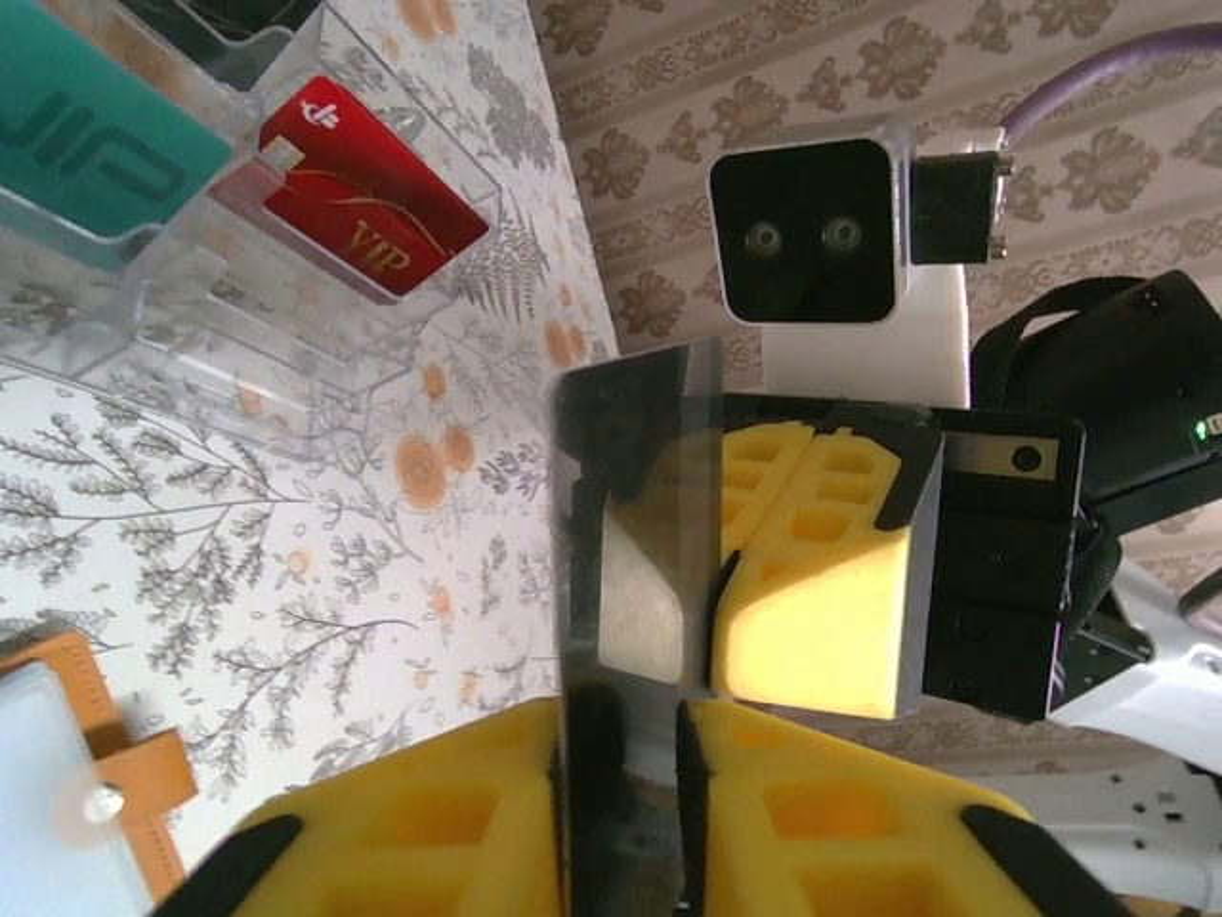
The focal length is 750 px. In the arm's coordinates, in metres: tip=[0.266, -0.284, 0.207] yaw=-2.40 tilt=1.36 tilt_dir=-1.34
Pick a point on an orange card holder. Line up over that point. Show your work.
Orange card holder: pixel (125, 765)
Spot straight below the gripper: left of the picture
Error right in the picture ≈ 0.049 m
Error up in the picture ≈ 0.018 m
Picture right, in the arm's axes = (cos(yaw), sin(yaw)) = (cos(-2.40), sin(-2.40)) = (-0.737, -0.675)
Picture up, in the arm's axes = (-sin(yaw), cos(yaw)) = (0.675, -0.737)
Move = error right * picture right + error up * picture up = 0.049 * (-0.737, -0.675) + 0.018 * (0.675, -0.737) = (-0.024, -0.046) m
New position = tip + move = (0.266, -0.284) + (-0.024, -0.046) = (0.242, -0.330) m
Distance to move = sqrt((-0.024)^2 + (-0.046)^2) = 0.052 m
Lined up before the move (within 0.02 m)? 0.052 >= 0.02, so no
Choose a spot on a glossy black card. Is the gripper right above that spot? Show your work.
Glossy black card: pixel (631, 516)
Spot straight below the gripper: left of the picture
Error right in the picture ≈ -0.026 m (measured in the arm's xy plane; from this camera angle, the point appears right of the landing spot)
Error up in the picture ≈ 0.016 m
Picture right, in the arm's axes = (cos(yaw), sin(yaw)) = (cos(-2.40), sin(-2.40)) = (-0.737, -0.675)
Picture up, in the arm's axes = (-sin(yaw), cos(yaw)) = (0.675, -0.737)
Move = error right * picture right + error up * picture up = -0.026 * (-0.737, -0.675) + 0.016 * (0.675, -0.737) = (0.030, 0.006) m
New position = tip + move = (0.266, -0.284) + (0.030, 0.006) = (0.296, -0.278) m
Distance to move = sqrt(0.030^2 + 0.006^2) = 0.031 m
Lined up (within 0.02 m)? 0.031 >= 0.02, so no
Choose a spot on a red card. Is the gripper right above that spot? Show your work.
Red card: pixel (373, 191)
Spot straight below the gripper: left of the picture
Error right in the picture ≈ 0.025 m
Error up in the picture ≈ 0.195 m
Picture right, in the arm's axes = (cos(yaw), sin(yaw)) = (cos(-2.40), sin(-2.40)) = (-0.737, -0.675)
Picture up, in the arm's axes = (-sin(yaw), cos(yaw)) = (0.675, -0.737)
Move = error right * picture right + error up * picture up = 0.025 * (-0.737, -0.675) + 0.195 * (0.675, -0.737) = (0.113, -0.161) m
New position = tip + move = (0.266, -0.284) + (0.113, -0.161) = (0.379, -0.445) m
Distance to move = sqrt(0.113^2 + (-0.161)^2) = 0.197 m
Lined up (within 0.02 m)? 0.197 >= 0.02, so no
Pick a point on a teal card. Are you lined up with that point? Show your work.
Teal card: pixel (77, 134)
Spot straight below the gripper: left of the picture
Error right in the picture ≈ -0.045 m (measured in the arm's xy plane; from this camera angle, the point appears right of the landing spot)
Error up in the picture ≈ 0.151 m
Picture right, in the arm's axes = (cos(yaw), sin(yaw)) = (cos(-2.40), sin(-2.40)) = (-0.737, -0.675)
Picture up, in the arm's axes = (-sin(yaw), cos(yaw)) = (0.675, -0.737)
Move = error right * picture right + error up * picture up = -0.045 * (-0.737, -0.675) + 0.151 * (0.675, -0.737) = (0.135, -0.081) m
New position = tip + move = (0.266, -0.284) + (0.135, -0.081) = (0.401, -0.365) m
Distance to move = sqrt(0.135^2 + (-0.081)^2) = 0.157 m
Lined up (within 0.02 m)? 0.157 >= 0.02, so no
